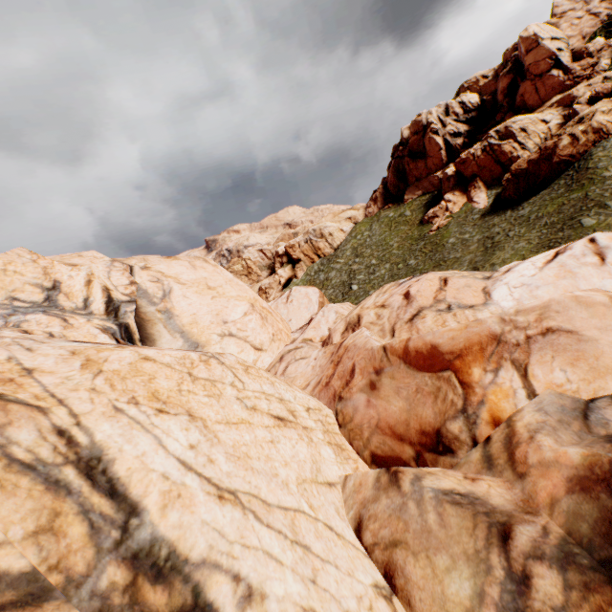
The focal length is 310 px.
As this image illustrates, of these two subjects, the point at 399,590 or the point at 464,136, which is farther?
the point at 464,136

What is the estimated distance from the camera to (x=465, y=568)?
438 centimetres

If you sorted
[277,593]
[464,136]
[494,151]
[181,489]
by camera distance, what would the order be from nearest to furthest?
[277,593] < [181,489] < [494,151] < [464,136]

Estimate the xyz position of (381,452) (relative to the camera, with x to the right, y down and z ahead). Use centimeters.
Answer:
(185, 361, 754)

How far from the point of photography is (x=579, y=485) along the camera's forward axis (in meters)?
4.45

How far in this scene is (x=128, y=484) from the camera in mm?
3850

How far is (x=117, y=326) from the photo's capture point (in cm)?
991

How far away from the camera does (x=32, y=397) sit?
4199mm

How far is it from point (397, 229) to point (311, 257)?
54.2 ft

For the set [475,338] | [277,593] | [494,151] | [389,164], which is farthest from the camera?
[389,164]

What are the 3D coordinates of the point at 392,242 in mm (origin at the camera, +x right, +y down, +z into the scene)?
(12771, -9384, 45156)

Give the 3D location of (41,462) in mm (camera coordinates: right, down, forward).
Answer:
(-2877, 1701, 3330)

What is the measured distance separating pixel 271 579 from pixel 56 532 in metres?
2.43

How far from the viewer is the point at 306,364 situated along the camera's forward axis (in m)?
12.6

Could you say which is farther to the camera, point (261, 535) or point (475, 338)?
point (475, 338)

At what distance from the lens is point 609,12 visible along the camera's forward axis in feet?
121

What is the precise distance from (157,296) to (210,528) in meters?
12.2

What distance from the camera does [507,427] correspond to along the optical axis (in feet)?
19.7

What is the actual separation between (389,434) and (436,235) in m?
36.0

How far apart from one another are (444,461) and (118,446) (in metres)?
6.02

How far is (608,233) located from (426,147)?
4577 centimetres

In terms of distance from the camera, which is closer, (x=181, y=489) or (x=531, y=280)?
(x=181, y=489)

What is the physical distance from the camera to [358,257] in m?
48.3
